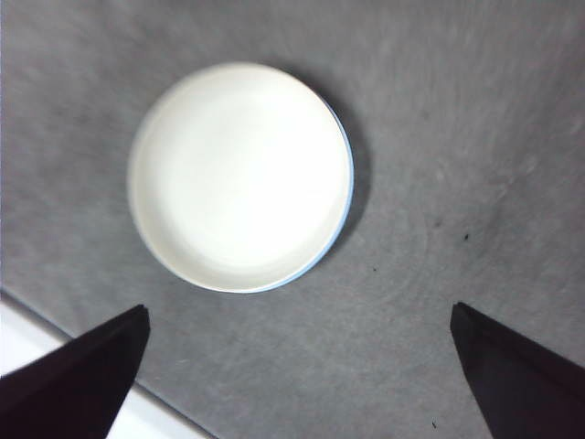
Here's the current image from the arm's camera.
camera range to the white plate at pixel <239, 176> - 38.9 centimetres.
closer to viewer point <16, 135> vs point <439, 18> - Point <439, 18>.
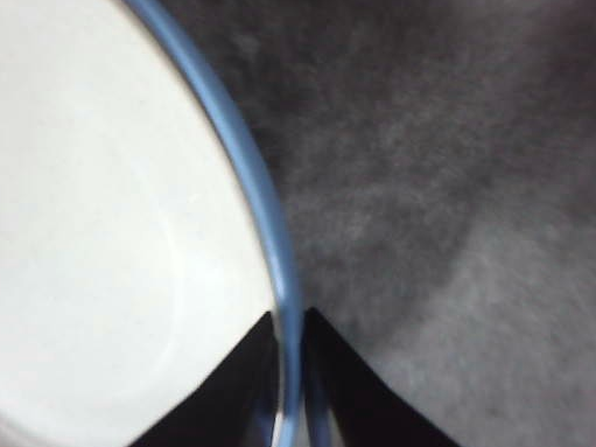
camera range to the white plate at pixel <71, 228> - 15.6 centimetres.
closer to viewer point <360, 29> vs the blue plate at pixel <264, 197> - The blue plate at pixel <264, 197>.
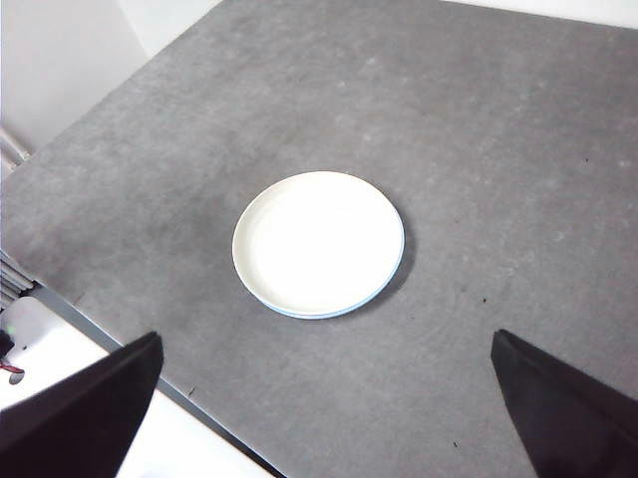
camera range to the blue plate at pixel <384, 281> - 49.8 centimetres.
closer to viewer point <390, 84> vs point <318, 330> - Point <318, 330>.
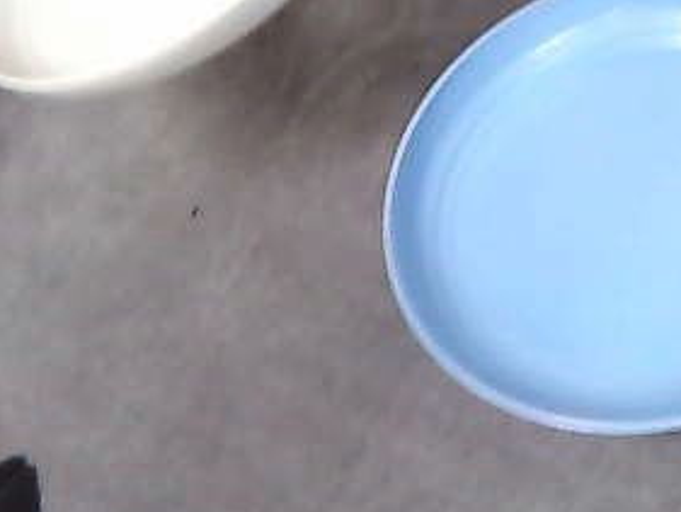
camera range to the blue plate at pixel <655, 195> - 41.3 centimetres.
closer to viewer point <311, 3> vs point <396, 229> - Point <396, 229>.
